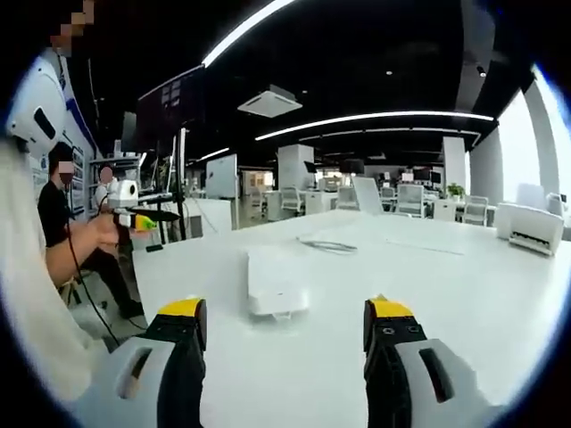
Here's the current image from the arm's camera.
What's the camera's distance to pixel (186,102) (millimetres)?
764 millimetres.

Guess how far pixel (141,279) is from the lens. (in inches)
10.4 inches.

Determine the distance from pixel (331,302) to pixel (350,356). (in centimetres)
10.3 centimetres.

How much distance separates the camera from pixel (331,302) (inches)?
9.5 inches.

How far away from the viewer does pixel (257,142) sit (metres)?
5.139 metres.

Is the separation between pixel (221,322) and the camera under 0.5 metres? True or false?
True.

